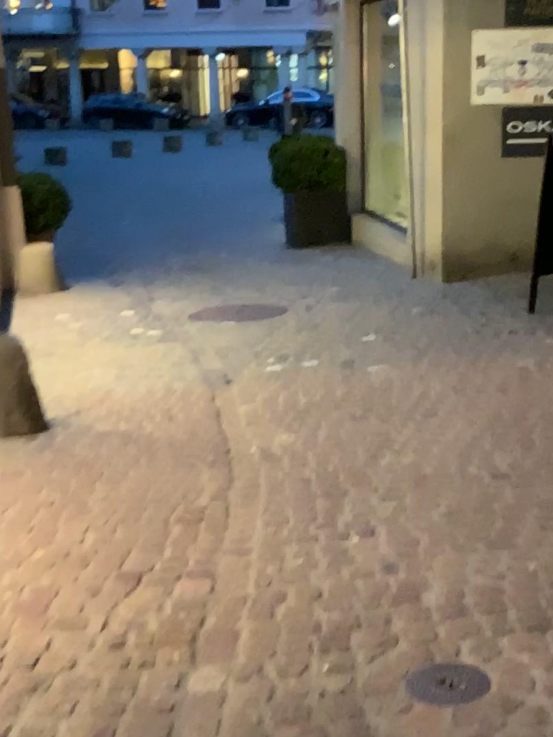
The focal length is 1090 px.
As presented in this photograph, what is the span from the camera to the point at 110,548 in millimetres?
3654

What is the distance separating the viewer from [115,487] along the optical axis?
13.9ft

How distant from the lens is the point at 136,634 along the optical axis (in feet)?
9.99

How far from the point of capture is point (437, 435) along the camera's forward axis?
4635mm

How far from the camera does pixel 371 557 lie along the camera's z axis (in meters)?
3.48

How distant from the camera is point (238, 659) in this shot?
9.47 feet

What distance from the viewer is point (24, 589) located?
3342mm

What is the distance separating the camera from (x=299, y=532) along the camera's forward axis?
12.2 ft

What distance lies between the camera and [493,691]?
8.63 feet
